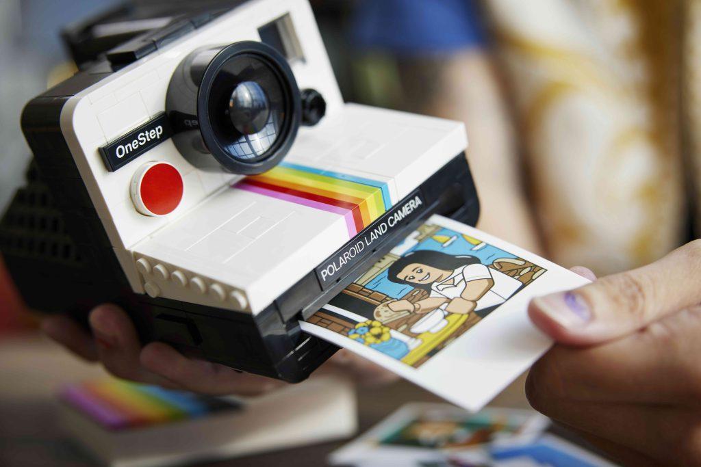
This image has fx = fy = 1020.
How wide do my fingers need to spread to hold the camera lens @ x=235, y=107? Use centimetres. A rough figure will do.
approx. 4 cm
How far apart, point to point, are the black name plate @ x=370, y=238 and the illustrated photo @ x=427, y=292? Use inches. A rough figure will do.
approx. 1 in
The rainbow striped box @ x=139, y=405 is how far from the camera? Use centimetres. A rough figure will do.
approx. 40 cm
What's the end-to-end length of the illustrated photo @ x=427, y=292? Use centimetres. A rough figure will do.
approx. 7 cm
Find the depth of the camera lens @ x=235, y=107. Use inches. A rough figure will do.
approx. 12 in
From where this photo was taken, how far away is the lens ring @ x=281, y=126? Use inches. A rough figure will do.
approx. 13 in
